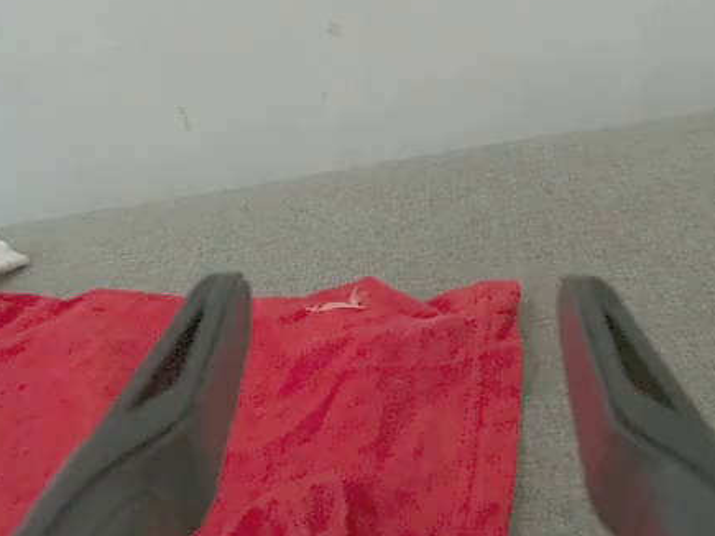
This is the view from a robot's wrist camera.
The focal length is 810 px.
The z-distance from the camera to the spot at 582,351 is 96 millimeters.
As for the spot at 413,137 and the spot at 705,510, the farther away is the spot at 413,137.
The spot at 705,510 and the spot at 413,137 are 550 millimeters apart.
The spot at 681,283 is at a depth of 309 millimeters.
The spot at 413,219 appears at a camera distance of 390 millimeters.
